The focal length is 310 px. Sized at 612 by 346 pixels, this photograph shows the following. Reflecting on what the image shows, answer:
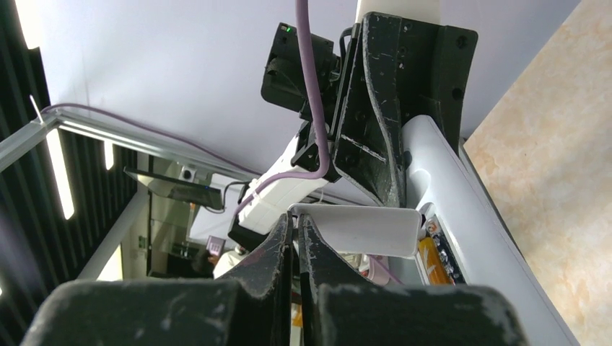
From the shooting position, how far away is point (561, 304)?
0.393m

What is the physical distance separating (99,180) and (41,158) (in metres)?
0.905

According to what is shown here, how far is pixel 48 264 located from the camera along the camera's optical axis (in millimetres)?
3274

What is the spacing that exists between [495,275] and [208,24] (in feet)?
2.141

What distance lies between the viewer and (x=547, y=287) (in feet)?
1.361

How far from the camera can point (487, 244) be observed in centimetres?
10.6

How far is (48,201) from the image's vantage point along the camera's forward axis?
295.6 cm

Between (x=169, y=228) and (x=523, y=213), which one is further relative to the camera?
(x=169, y=228)

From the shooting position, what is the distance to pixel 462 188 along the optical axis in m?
0.128

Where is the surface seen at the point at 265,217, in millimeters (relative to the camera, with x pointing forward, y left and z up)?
(458, 59, -62)

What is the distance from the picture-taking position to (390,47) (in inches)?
7.14

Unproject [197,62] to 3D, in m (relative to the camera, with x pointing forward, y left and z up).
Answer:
(0.657, 0.230, 0.239)

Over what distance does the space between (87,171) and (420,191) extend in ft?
13.199

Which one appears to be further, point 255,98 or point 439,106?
point 255,98

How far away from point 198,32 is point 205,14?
0.040 m

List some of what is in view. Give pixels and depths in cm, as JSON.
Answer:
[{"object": "orange battery", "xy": [430, 261], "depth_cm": 12.9}]

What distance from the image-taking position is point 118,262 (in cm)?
434.9

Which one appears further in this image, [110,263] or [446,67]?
[110,263]
